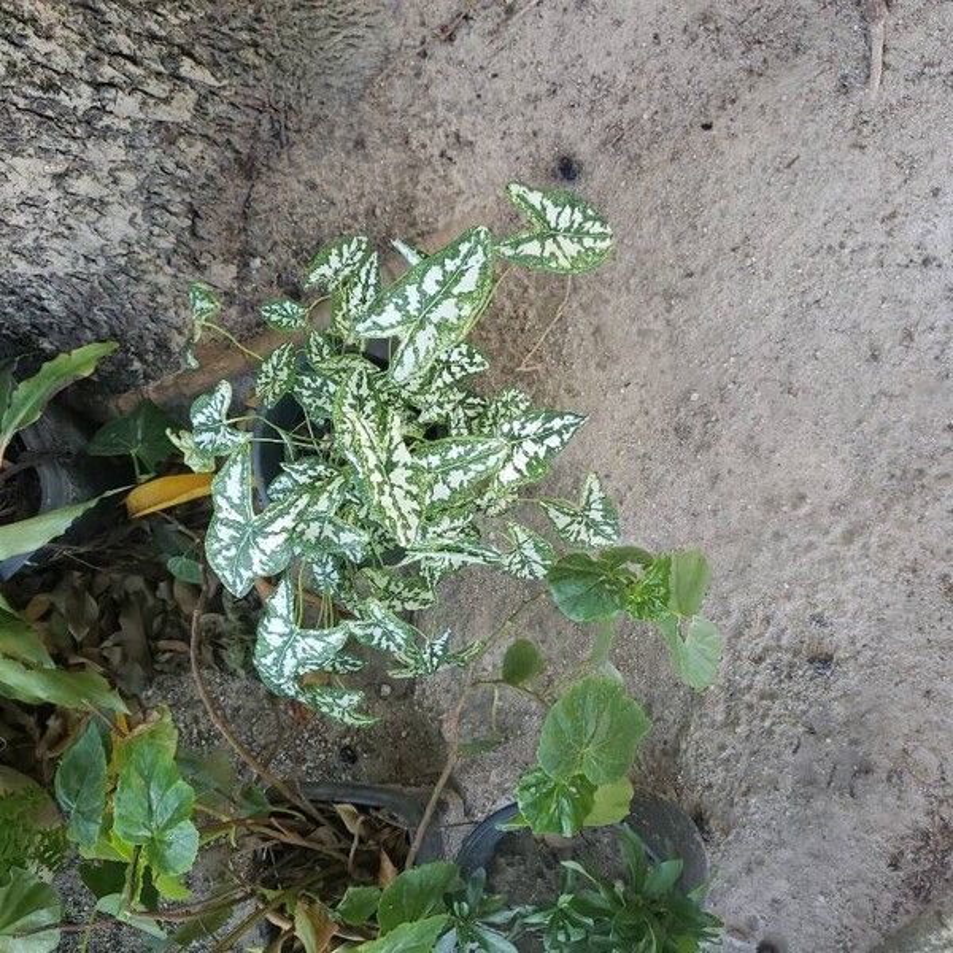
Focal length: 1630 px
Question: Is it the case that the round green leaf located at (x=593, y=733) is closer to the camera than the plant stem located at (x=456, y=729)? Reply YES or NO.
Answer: YES

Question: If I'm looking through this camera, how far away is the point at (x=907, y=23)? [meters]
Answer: Approximately 1.659 m

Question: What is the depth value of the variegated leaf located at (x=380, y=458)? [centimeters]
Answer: Approximately 138.3 cm

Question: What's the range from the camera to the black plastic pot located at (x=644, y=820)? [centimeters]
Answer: Approximately 164.6 cm

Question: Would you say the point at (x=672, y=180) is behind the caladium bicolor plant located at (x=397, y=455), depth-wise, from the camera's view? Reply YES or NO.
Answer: YES

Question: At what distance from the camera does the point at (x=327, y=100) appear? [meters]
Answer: Approximately 1.753 m

